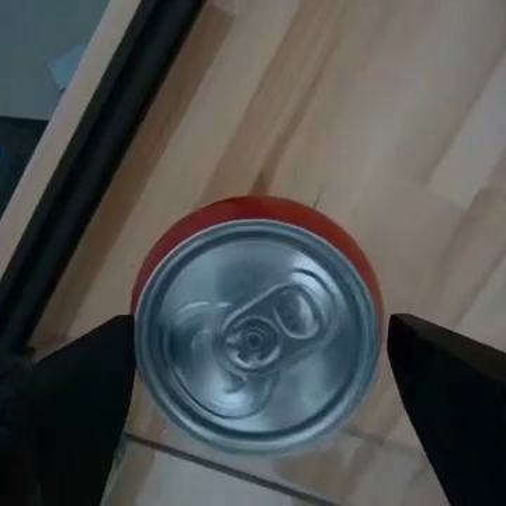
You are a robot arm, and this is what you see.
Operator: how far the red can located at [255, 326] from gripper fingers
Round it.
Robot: Roughly 1 cm.
